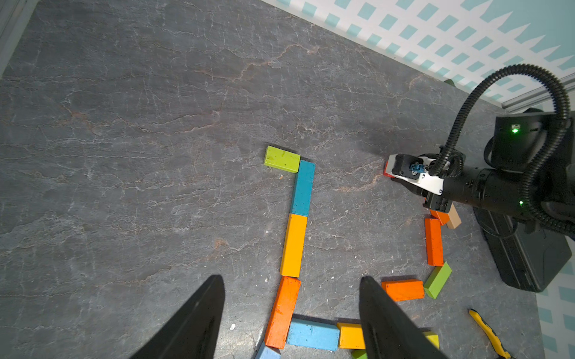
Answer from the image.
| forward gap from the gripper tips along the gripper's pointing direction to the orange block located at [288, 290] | 13.6 cm |
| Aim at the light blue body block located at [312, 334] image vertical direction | down |
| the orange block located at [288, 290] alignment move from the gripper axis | left by 0.2 cm / down by 20.0 cm |
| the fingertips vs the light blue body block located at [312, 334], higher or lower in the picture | higher |
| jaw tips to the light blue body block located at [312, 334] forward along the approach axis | 10.8 cm |
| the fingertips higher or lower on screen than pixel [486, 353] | higher |
